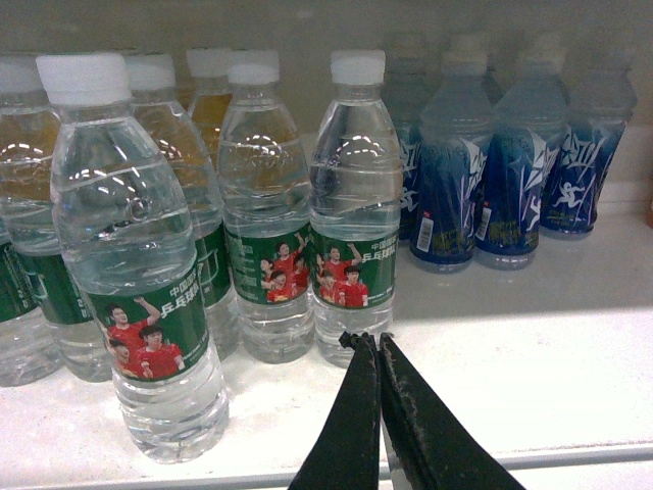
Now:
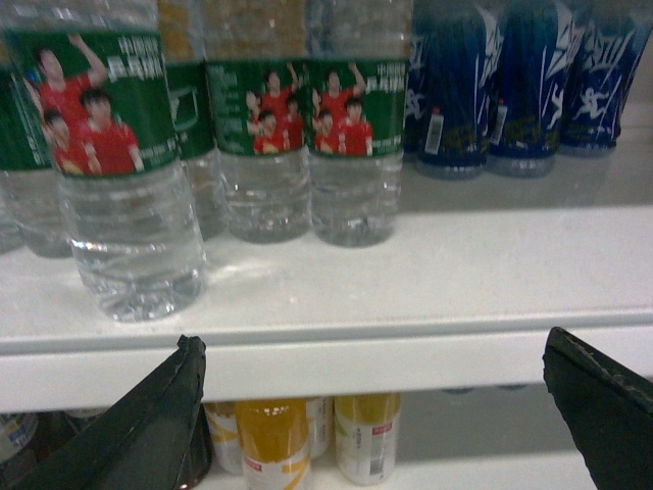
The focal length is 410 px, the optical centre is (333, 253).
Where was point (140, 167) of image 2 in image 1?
[182, 367]
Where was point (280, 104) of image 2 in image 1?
[288, 264]
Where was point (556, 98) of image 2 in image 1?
[534, 206]
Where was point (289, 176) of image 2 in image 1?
[296, 314]
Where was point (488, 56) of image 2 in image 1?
[472, 174]
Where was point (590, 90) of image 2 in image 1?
[568, 184]
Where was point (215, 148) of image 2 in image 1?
[233, 288]
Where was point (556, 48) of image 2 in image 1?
[533, 168]
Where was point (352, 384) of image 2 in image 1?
out of view
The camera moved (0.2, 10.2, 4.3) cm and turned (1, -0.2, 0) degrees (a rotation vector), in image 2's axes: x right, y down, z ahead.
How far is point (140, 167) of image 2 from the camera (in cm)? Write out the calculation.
In image 1: (182, 367)
Lens distortion: small
With the camera's turn undone = (182, 367) rotated by (-1, 0.2, 0) degrees = (183, 375)
Disparity in y = 375 − 167 = 208 px
Pixels from centre = 375 − 253 = 122 px
Depth = (focal length × move down − pixels from centre × move ahead) ÷ disparity = (410 × 10.2 − 122 × 4.3) ÷ 208 = (4182 − 524.6) ÷ 208 = 3657.4 ÷ 208 = 17.6 cm
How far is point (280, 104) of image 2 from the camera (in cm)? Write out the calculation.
In image 1: (288, 264)
Lens distortion: small
With the camera's turn undone = (288, 264) rotated by (-1, 0.2, 0) degrees = (289, 271)
Disparity in y = 271 − 104 = 167 px
Pixels from centre = 271 − 253 = 18 px
Depth = (focal length × move down − pixels from centre × move ahead) ÷ disparity = (410 × 10.2 − 18 × 4.3) ÷ 167 = (4182 − 77.4) ÷ 167 = 4104.6 ÷ 167 = 24.6 cm
